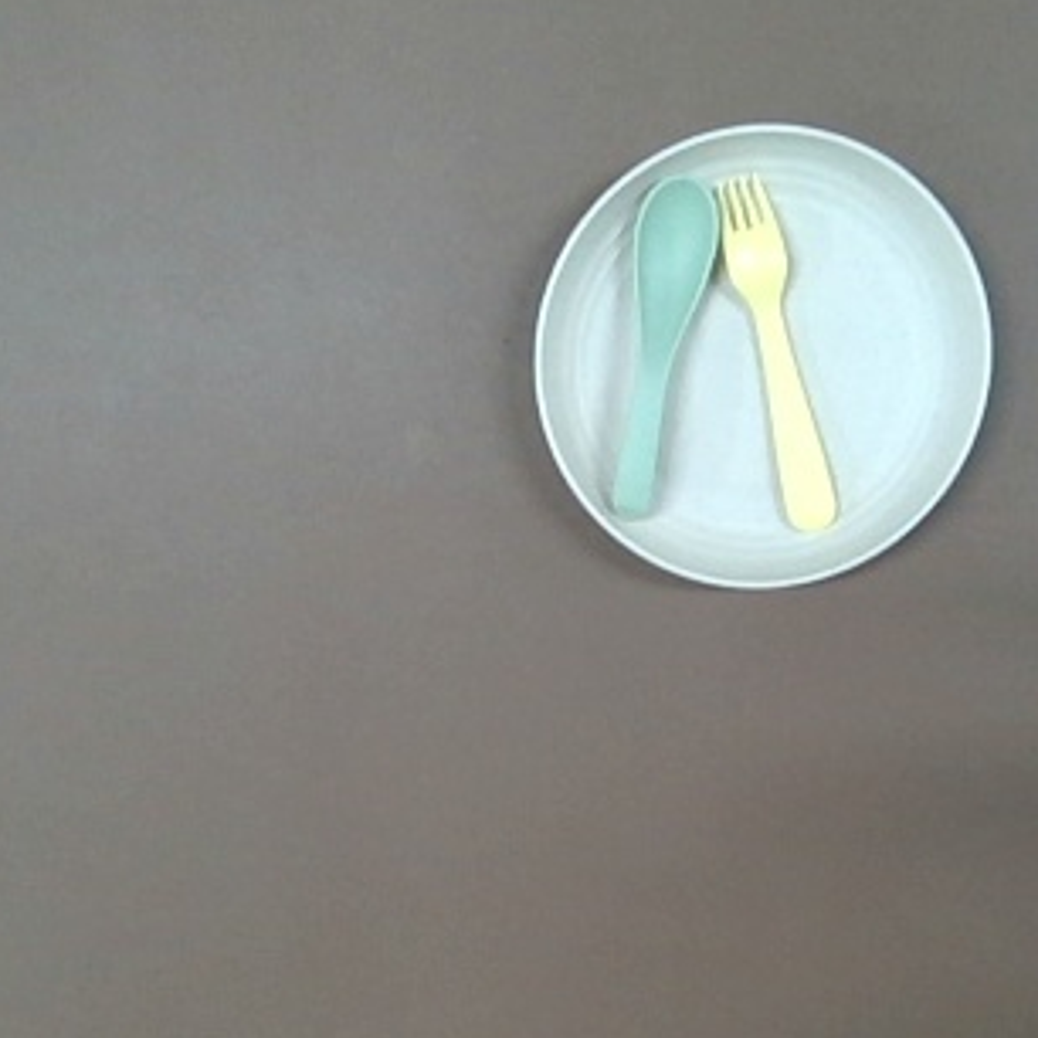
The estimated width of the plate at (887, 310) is 20.2 centimeters.
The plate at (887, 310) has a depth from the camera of 59.1 centimeters.
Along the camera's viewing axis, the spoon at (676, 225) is 57.5 centimeters out.
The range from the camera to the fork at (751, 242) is 57.6 centimeters.
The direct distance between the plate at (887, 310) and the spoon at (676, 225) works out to 10.3 centimeters.
